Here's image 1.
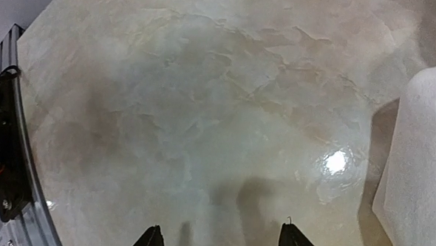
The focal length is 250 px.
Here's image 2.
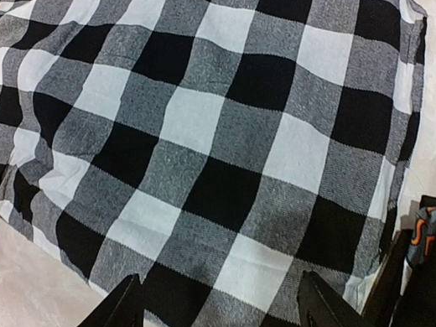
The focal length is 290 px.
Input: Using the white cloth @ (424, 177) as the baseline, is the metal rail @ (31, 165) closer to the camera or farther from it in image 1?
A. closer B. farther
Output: B
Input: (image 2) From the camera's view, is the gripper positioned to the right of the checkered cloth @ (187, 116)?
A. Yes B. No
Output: A
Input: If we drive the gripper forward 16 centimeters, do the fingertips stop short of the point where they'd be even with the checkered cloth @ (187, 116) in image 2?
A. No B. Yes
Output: A
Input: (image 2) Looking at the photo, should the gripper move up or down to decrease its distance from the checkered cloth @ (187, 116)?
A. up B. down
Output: A
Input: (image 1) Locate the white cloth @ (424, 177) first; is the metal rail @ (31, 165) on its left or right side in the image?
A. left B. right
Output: A
